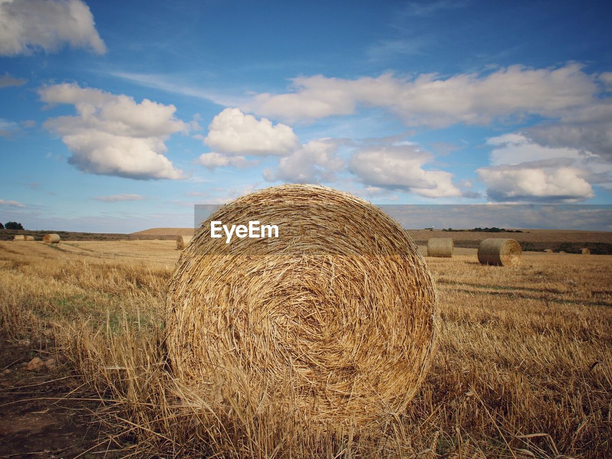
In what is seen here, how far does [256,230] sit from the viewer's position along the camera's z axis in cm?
395

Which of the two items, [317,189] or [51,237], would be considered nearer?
[317,189]

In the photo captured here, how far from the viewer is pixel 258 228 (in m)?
3.95

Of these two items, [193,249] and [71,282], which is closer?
[193,249]

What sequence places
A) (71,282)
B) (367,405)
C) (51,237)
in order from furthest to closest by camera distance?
(51,237), (71,282), (367,405)

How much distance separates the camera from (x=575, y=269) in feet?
52.6

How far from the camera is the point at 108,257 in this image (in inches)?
895

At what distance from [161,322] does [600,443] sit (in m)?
4.50

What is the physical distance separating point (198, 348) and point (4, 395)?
6.09 ft

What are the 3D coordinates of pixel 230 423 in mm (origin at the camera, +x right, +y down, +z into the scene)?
(-501, 1291, 2838)

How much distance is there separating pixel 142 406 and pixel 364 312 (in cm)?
197

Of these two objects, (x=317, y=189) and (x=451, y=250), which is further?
(x=451, y=250)

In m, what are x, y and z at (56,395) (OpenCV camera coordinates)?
(-2.32, 1.54, 3.94)

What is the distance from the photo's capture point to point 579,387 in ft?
12.4

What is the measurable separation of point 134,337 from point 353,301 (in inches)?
85.3

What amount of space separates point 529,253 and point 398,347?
3402cm

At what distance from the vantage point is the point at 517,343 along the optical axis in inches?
199

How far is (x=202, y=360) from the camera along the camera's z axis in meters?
3.77

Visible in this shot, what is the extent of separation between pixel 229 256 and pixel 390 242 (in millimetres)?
1471

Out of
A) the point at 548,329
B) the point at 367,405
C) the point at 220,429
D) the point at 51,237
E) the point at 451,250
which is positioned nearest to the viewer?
the point at 220,429

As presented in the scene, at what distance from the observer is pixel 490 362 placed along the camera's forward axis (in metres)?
4.11

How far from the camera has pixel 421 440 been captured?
2902mm

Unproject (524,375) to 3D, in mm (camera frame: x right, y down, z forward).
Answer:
(2039, 1368, 4045)
